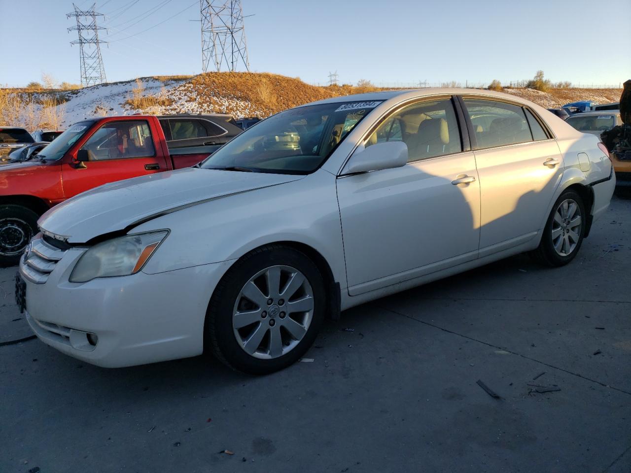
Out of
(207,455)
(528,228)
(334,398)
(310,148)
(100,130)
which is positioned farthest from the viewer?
(100,130)

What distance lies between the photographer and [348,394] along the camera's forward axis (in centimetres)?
282

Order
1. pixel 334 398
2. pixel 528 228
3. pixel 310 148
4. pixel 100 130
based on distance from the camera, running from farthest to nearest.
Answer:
pixel 100 130
pixel 528 228
pixel 310 148
pixel 334 398

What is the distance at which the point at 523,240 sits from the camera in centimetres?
438

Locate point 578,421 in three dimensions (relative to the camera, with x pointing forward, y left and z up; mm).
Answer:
(2484, -1293, -908)

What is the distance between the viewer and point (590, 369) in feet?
9.77

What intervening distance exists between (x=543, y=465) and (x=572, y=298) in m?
2.25

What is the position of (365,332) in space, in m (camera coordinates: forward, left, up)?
(3.63, -0.36, -0.69)

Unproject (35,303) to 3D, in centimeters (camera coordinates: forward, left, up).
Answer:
(281, 156, -37)

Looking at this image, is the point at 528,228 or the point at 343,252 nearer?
the point at 343,252

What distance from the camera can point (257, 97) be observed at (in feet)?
143

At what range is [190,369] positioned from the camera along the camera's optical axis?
3219 millimetres

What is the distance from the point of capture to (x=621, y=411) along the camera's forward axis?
2.55 metres

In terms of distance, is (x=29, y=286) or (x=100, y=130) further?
(x=100, y=130)

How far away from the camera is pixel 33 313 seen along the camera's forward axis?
9.34 ft

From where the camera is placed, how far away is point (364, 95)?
4000mm

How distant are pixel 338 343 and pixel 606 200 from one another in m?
3.40

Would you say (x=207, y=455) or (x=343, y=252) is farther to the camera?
(x=343, y=252)

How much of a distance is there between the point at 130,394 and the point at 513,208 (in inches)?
125

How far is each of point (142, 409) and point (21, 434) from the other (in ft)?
1.94

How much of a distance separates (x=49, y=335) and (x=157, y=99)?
131ft

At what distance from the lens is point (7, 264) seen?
591 centimetres

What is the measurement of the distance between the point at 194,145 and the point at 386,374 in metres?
5.12
